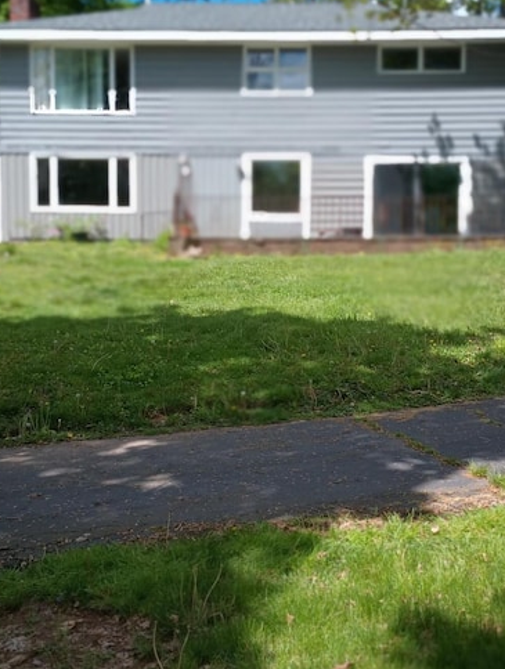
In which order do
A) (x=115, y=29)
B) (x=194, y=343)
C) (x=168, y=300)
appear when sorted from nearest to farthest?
(x=194, y=343)
(x=168, y=300)
(x=115, y=29)

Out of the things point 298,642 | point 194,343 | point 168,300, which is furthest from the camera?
point 168,300

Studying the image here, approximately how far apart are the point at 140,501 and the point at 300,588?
74.8 inches

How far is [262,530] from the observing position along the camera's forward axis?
534cm

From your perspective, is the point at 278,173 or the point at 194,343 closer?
the point at 194,343

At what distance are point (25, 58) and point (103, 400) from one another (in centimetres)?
1734

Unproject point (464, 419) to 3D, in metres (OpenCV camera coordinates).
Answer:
(1.67, 0.67, 8.06)

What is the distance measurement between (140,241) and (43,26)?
17.5 feet

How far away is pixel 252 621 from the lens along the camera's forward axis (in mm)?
4210

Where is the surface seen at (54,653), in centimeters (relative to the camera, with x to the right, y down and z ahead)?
(-83, 134, 425)

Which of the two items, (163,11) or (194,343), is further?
(163,11)

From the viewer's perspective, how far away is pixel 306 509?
582cm

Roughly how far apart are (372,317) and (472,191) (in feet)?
47.1

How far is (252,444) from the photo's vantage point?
24.5ft

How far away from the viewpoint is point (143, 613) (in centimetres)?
448

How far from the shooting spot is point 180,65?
2432 centimetres

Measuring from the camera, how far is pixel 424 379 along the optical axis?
920 cm

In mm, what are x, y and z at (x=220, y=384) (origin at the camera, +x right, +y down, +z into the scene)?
(-279, 443, 8929)

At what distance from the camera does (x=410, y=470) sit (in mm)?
6587

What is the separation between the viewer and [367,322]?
1102cm

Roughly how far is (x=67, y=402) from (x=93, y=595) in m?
3.96

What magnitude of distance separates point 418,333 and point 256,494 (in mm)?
4903

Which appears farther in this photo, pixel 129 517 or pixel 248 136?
pixel 248 136
